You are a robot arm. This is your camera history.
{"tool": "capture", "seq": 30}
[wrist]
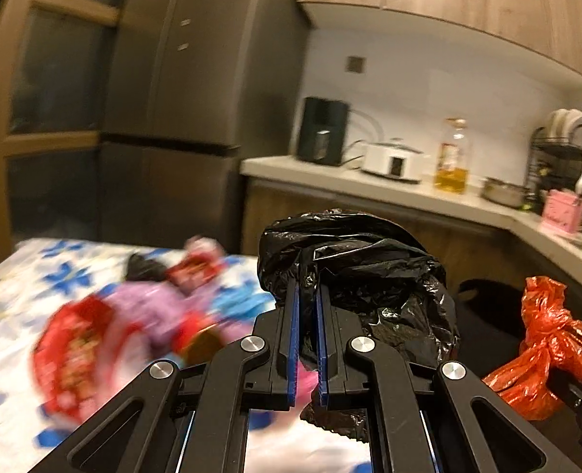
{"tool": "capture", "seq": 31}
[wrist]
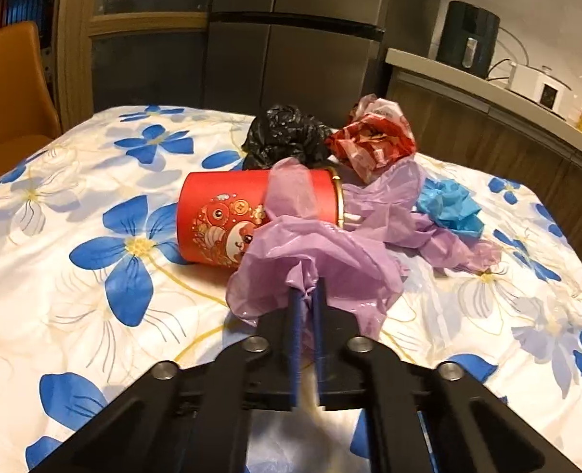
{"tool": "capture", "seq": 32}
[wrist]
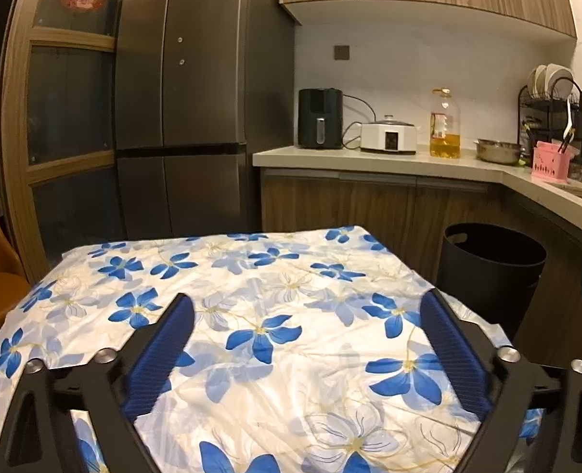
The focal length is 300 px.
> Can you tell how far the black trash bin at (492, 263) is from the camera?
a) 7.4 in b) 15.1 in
b
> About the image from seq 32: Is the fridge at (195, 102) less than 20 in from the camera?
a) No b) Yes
a
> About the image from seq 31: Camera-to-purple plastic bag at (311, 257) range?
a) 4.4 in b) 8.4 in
a
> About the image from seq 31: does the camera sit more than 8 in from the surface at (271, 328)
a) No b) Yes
a
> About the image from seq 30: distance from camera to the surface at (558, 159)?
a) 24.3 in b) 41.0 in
b
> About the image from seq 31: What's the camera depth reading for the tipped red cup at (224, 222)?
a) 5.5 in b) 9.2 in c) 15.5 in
a
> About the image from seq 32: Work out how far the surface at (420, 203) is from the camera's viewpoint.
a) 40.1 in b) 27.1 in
a
